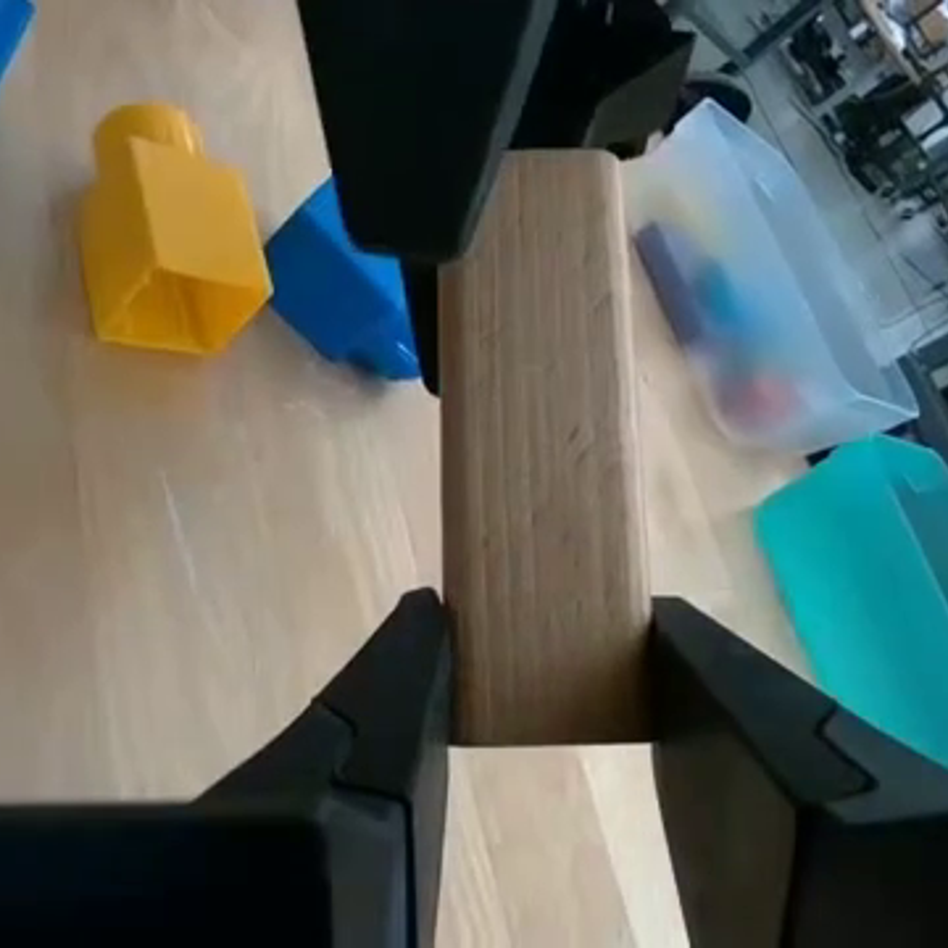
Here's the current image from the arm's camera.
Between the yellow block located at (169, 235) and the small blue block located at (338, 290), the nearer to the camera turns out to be the yellow block.
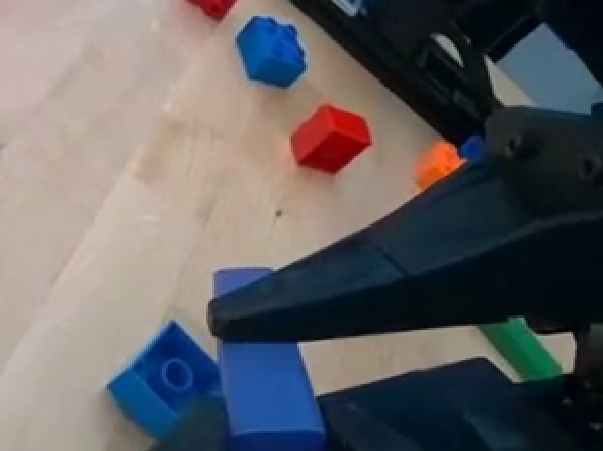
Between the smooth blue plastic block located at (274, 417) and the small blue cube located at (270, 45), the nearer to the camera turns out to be the smooth blue plastic block.
